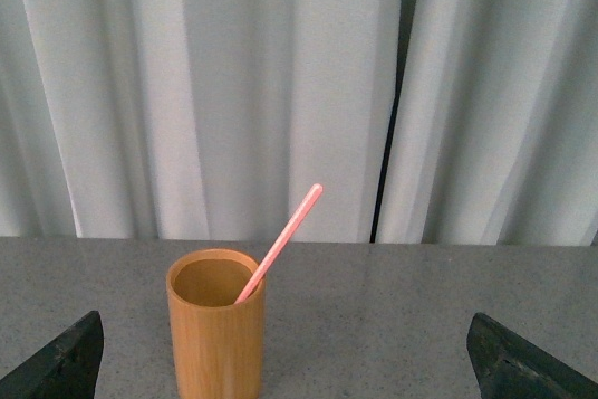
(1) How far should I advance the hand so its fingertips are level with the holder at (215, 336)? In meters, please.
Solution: 0.174 meters or so.
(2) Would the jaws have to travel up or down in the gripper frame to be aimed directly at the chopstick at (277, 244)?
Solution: The gripper should go down.
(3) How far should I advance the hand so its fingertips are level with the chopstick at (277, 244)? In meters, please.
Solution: 0.209 meters or so.
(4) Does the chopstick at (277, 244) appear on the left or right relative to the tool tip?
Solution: Right!
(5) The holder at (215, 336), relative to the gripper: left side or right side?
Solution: Going by the photo, left.
